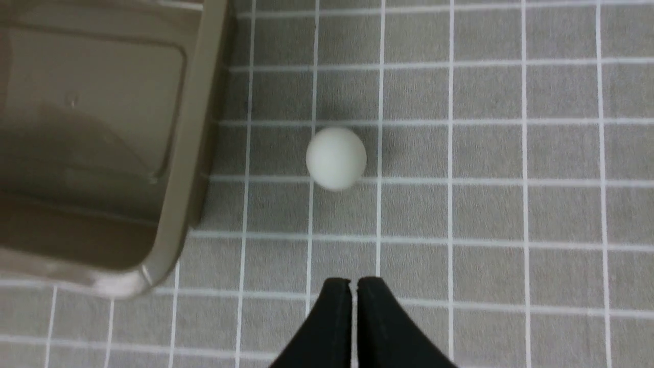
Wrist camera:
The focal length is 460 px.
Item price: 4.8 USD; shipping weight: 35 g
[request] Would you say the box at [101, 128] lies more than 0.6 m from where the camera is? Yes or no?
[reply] No.
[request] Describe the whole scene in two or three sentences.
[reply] A white, rounded object rests on a dark grey surface marked with a grid of pale lines. Part of a brownish-grey bin or tray with raised sides is at the left. A dark, pointed shape, likely part of the gripper, juts in from the bottom edge.
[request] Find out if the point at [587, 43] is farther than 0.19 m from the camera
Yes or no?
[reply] Yes.
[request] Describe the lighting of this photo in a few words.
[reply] Dim, with soft shadows
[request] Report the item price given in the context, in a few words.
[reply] 4.8 USD
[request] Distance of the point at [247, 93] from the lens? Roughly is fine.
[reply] Looking through the camera, the point at [247, 93] is about 0.35 m away.
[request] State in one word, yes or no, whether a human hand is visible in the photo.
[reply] No
